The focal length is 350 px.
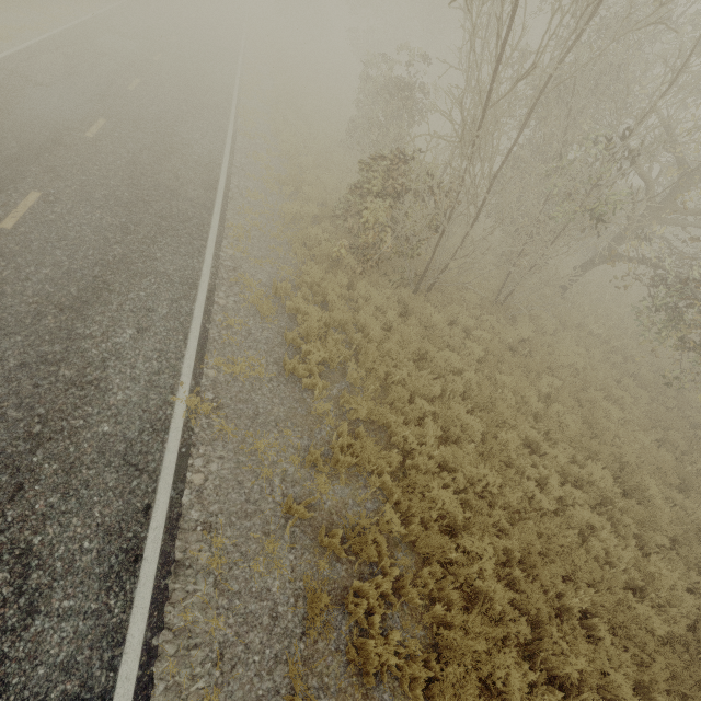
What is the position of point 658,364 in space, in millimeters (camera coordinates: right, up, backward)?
(11848, -526, -13469)

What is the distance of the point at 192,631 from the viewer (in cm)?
411

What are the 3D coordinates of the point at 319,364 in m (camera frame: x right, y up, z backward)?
(-0.68, -0.30, -7.65)

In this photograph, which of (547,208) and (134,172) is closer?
(134,172)

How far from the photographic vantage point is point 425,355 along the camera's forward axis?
29.7 feet

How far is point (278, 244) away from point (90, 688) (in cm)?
932

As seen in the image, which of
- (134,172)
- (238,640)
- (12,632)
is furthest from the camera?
(134,172)

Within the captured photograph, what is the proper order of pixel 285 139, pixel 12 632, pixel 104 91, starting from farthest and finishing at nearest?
1. pixel 285 139
2. pixel 104 91
3. pixel 12 632

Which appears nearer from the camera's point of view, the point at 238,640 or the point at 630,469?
the point at 238,640

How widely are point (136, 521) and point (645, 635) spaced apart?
26.6ft

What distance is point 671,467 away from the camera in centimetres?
927

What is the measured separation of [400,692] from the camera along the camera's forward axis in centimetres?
443

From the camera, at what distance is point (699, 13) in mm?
10906

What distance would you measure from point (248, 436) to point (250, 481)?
0.78 meters

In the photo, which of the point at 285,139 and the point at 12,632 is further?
the point at 285,139

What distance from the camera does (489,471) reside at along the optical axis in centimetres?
669

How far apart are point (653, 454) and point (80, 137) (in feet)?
58.4

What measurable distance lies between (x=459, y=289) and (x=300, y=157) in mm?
8259

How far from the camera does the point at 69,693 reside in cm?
339

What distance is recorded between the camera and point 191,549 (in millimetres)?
4629

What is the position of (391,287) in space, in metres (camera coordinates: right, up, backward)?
(1.31, 2.00, -11.16)

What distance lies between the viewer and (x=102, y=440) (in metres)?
4.94
